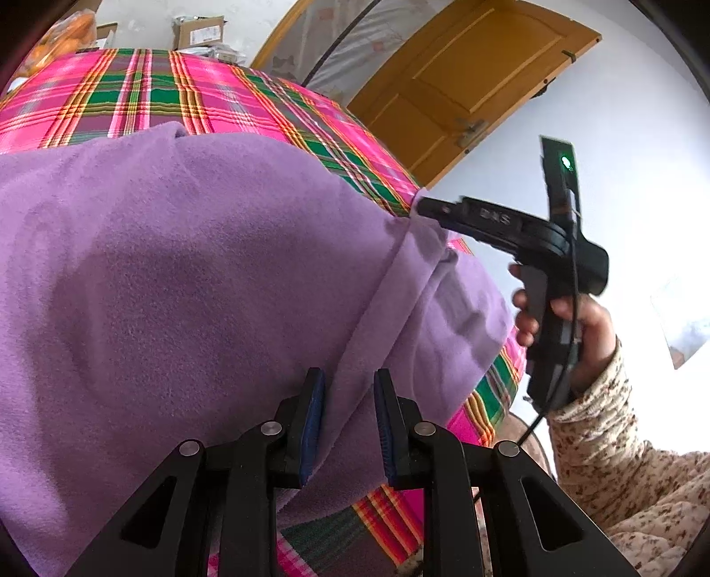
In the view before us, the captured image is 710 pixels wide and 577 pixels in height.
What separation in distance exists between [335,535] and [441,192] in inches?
60.68

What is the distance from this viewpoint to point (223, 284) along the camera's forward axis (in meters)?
0.112

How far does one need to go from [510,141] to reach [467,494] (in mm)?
1525

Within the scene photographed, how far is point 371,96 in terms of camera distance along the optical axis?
1.425 m

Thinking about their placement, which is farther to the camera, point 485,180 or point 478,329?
point 485,180

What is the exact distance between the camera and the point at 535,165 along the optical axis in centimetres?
97.6

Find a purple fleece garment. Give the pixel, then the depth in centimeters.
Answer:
(187,284), 9.9 centimeters

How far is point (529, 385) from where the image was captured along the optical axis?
185mm

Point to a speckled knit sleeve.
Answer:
[621,448]

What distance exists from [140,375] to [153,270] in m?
0.042

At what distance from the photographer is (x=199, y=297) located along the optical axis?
0.102 meters

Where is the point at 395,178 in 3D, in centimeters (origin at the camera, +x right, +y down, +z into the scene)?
(7.0, -21.4, 42.6)

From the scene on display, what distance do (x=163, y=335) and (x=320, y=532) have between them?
4.17 inches

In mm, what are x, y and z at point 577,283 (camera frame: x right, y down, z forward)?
(151, -15, 140)

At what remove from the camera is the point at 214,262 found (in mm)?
110

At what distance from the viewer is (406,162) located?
1.244m

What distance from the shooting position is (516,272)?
202 millimetres

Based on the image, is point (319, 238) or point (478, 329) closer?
point (319, 238)

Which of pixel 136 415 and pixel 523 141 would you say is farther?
pixel 523 141
